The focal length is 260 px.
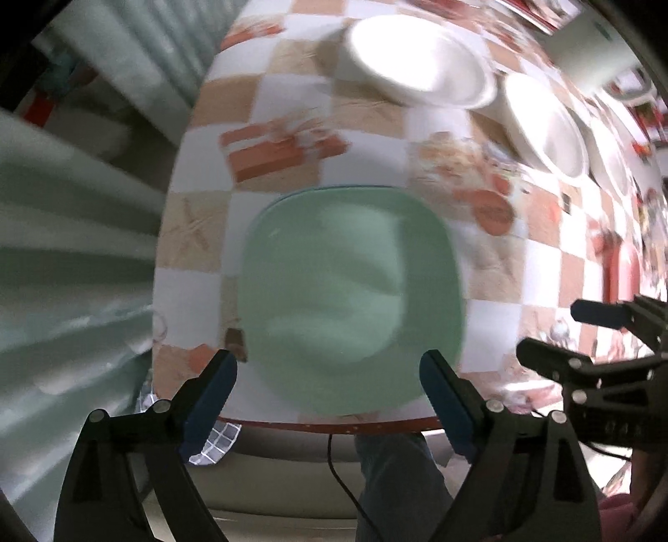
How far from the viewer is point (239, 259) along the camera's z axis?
0.612 ft

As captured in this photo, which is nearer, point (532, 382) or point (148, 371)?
point (532, 382)

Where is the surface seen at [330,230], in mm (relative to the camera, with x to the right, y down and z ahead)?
(0, -38, 189)

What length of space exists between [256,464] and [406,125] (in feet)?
2.934

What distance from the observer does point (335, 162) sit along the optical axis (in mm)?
189

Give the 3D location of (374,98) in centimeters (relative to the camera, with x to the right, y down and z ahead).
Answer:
(4.0, -16.6, 18.9)

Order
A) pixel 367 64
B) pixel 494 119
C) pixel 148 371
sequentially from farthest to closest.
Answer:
pixel 148 371, pixel 494 119, pixel 367 64

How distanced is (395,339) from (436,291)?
0.050m

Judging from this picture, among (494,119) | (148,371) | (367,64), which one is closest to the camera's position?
(367,64)

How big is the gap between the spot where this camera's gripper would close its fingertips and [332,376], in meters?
0.072

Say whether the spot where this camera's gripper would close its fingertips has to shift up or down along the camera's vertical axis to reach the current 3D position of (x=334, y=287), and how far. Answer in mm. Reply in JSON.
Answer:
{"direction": "up", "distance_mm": 30}

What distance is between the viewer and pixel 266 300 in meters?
0.186

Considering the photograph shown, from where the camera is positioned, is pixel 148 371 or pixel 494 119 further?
pixel 148 371

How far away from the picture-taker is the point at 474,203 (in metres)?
0.200

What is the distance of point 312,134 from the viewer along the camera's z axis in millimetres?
187

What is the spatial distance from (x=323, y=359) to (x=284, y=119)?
200 millimetres

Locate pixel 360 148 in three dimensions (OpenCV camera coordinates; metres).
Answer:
(0.025, -0.109, 0.190)

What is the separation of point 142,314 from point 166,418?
2.227 ft

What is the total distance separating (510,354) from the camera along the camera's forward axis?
0.208 meters

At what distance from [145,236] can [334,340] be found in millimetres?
617

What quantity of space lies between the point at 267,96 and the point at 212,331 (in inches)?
8.19

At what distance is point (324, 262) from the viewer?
0.189 m

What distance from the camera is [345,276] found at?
0.627 ft

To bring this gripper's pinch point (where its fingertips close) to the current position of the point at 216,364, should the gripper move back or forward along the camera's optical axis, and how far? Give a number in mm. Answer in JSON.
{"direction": "back", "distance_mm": 38}

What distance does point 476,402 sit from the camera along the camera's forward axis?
0.071 metres

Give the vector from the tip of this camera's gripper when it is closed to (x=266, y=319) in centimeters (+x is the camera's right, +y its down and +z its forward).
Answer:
(-4.7, -0.6, 5.6)
